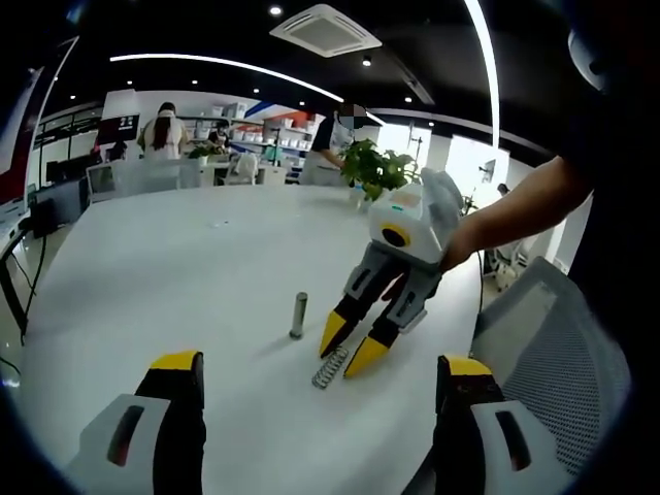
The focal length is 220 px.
farther one between pixel <491, 163> and pixel <198, 90> - pixel <198, 90>
pixel <388, 78> depth (from camera) - 332 cm
farther object (pixel <166, 277> | pixel <283, 413>) - pixel <166, 277>
closer to viewer pixel <312, 98> vs pixel <320, 332> - pixel <320, 332>
